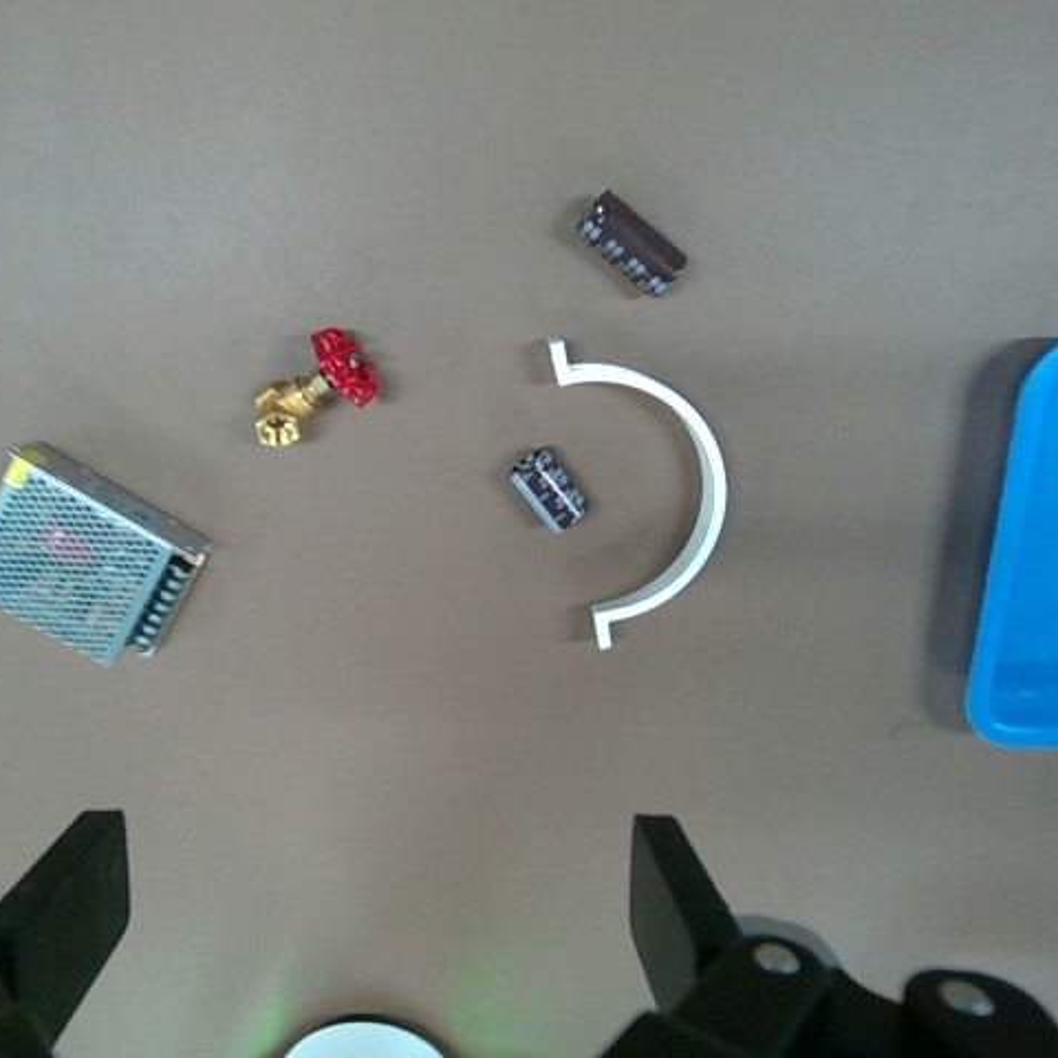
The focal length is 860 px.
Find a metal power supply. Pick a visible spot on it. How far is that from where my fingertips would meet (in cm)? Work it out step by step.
Where the fingertips would meet: pixel (378, 861), depth ≈ 16.4 cm
Metal power supply: pixel (76, 556), depth ≈ 53.9 cm
Ahead = object depth − fingertip depth = 53.9 − 16.4 = 37.5 cm
Right of the fingertips ≈ -21.5 cm
Down from the fingertips ≈ -5.1 cm
Total distance = √(ahead² + right² + down²) = √(37.5² + (-21.5)² + (-5.1)²) = 43.5 cm
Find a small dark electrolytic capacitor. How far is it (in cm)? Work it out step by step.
Pixel: (613, 230)
Opposite edges: (589, 209), (673, 281)
Span in pixels = √((673 − 589)² + (281 − 209)²) = 111 px
Real span ≈ 6.2 cm
Depth = focal length × real span ÷ span in pixels = 860 × 6.2 ÷ 111 = 48.0 cm
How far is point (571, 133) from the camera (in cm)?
48.8
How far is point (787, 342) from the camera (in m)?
0.52
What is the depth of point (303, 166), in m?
0.50
